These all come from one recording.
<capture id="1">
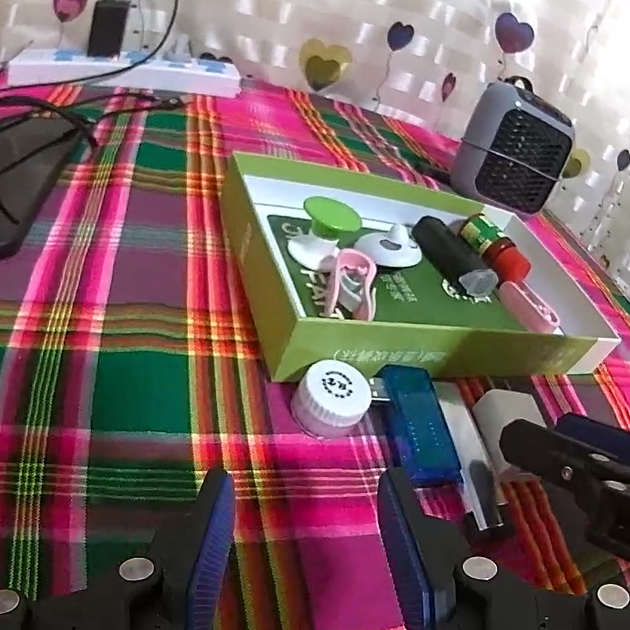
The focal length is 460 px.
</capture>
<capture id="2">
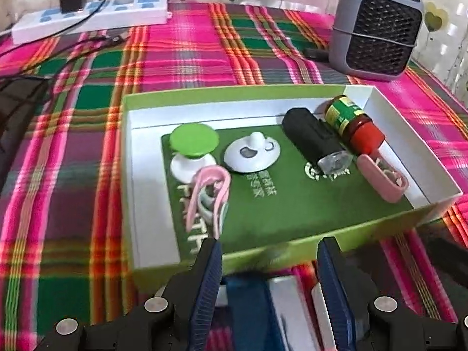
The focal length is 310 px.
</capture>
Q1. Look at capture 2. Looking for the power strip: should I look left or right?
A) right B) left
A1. B) left

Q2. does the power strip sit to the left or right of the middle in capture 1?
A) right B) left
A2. B) left

